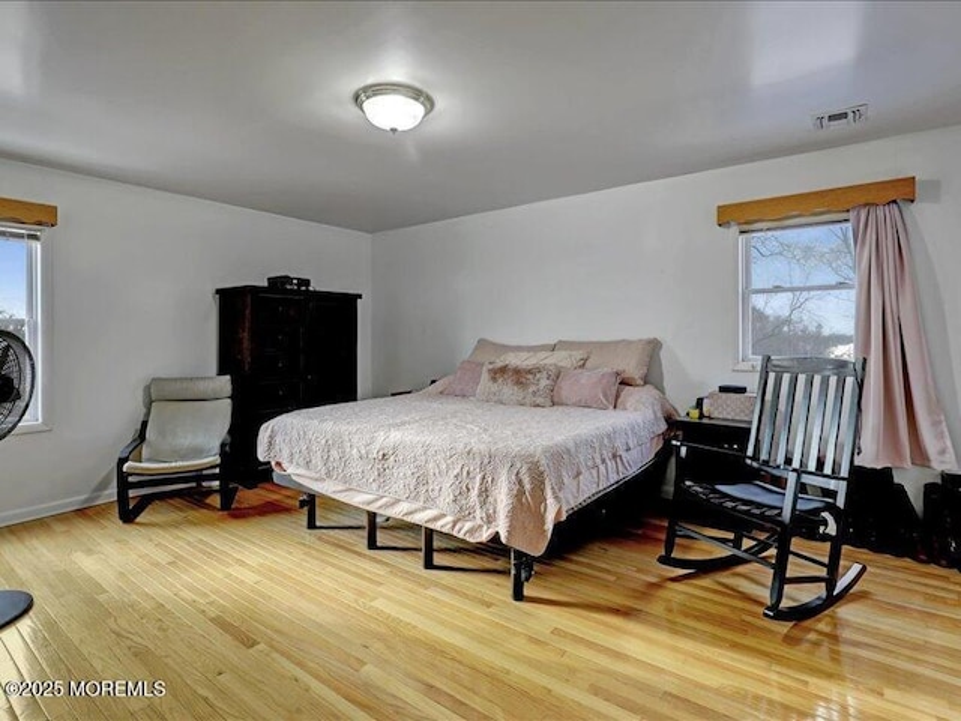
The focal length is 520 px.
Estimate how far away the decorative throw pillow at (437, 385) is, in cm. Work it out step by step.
Edge pixels: (417, 392), (451, 379)
Actual size ≈ 32.0 cm
Apparent size = √((451 − 417)² + (392 − 379)²) = 36 px
Distance = focal length × actual size ÷ apparent size = 520 × 32.0 ÷ 36 = 462.2 cm
